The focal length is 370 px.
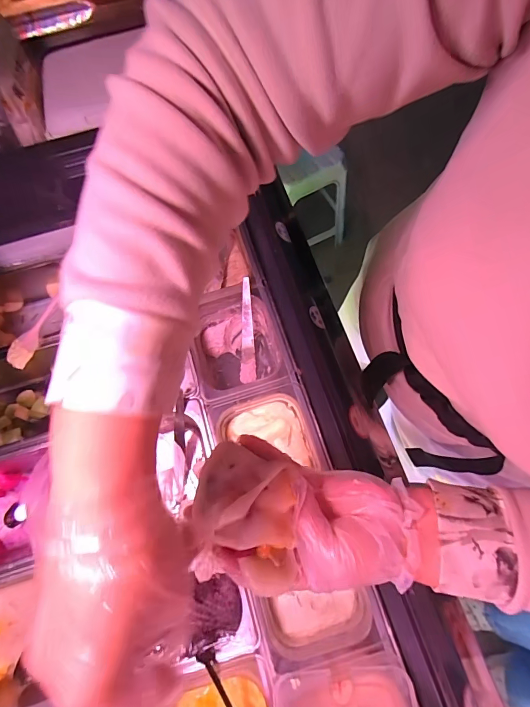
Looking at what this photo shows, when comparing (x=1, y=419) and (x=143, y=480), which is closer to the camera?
(x=143, y=480)

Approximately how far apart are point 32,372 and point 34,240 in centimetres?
23.7

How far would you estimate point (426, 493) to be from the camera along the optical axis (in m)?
0.32

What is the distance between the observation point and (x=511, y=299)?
0.24 m

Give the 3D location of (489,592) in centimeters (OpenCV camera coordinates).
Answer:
(15.8, 16.9, 28.7)

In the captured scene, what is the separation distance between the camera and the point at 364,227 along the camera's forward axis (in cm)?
168.2

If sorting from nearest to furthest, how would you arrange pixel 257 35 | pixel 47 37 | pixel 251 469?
pixel 257 35 < pixel 251 469 < pixel 47 37

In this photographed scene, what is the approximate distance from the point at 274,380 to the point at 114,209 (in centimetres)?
44.3

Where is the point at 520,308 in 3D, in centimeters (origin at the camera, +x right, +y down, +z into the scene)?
(15.8, -2.9, 24.0)

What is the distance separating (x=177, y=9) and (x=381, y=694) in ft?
2.14

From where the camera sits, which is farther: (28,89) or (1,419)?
(1,419)

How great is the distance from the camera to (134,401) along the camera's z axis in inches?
6.43

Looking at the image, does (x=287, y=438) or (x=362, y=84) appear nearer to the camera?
(x=362, y=84)

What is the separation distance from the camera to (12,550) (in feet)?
1.93

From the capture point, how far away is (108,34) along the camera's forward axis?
24.67 inches

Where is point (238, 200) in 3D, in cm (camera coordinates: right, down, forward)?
(-1.6, -8.9, 21.1)

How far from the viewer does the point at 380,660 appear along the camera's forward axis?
0.48 metres

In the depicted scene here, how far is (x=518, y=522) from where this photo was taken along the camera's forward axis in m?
0.29

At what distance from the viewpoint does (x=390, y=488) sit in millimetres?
318

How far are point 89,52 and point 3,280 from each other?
444 mm

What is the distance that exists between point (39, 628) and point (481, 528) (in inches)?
11.34

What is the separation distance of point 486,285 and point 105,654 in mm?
289

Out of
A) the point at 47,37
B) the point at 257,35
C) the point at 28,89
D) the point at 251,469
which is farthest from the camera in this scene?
the point at 47,37
